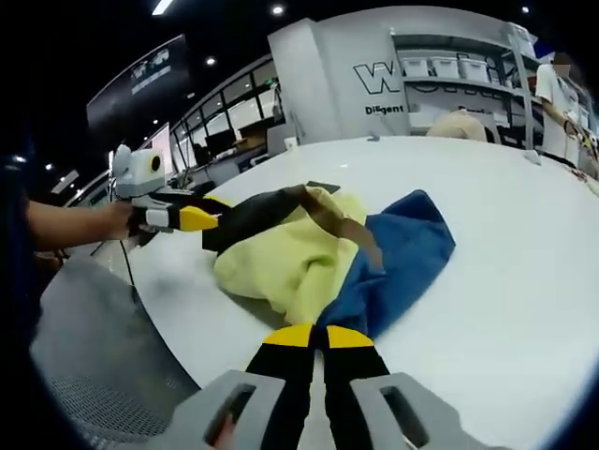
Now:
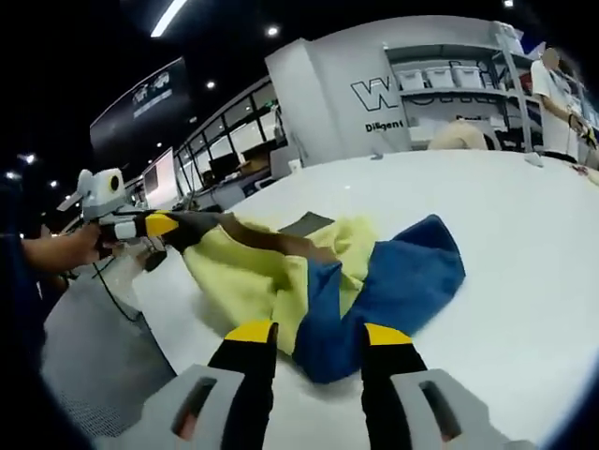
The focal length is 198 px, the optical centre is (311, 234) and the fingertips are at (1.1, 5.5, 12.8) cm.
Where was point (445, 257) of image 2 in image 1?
[434, 227]
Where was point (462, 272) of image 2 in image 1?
[452, 241]
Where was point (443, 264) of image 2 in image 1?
[432, 234]
